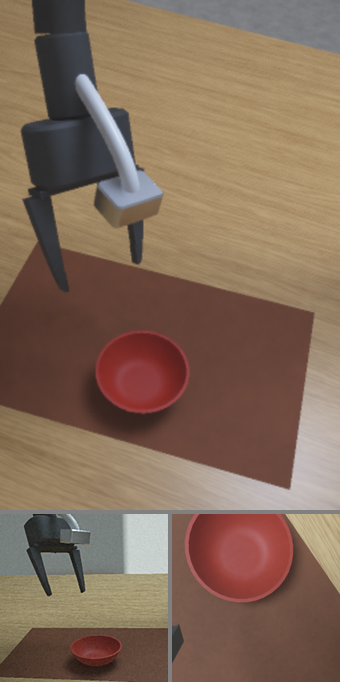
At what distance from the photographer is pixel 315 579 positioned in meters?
0.216

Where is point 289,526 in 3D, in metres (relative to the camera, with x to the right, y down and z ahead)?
(0.036, -0.075, 0.214)

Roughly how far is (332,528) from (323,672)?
159mm

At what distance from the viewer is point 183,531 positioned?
20.2cm

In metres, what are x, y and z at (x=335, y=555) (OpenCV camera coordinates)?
(0.088, -0.046, 0.220)

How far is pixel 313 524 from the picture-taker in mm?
217

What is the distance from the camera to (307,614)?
21.5 cm

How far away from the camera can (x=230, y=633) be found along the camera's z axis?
20.6cm

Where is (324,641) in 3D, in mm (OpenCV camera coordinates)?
(76, 48, 217)

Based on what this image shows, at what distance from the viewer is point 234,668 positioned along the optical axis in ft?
0.674

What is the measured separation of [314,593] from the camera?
0.216 m

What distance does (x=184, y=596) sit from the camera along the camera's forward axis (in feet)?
0.661

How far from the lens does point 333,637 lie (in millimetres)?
218
